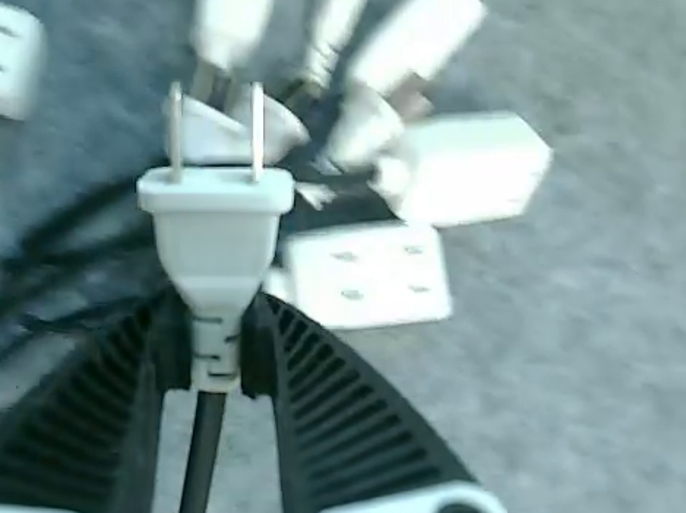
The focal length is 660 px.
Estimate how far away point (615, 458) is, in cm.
23.2
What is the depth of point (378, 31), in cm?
21.9
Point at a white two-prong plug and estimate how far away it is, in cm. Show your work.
Location: (215, 215)
Edge pixels: (152, 214), (274, 251)
Span in pixels = sqrt((274 - 152)**2 + (251 - 214)**2) = 127 px
Real span ~ 2.3 cm
Distance = focal length * real span / span in pixels = 660 * 2.3 / 127 = 12.0 cm
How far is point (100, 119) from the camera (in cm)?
22.1
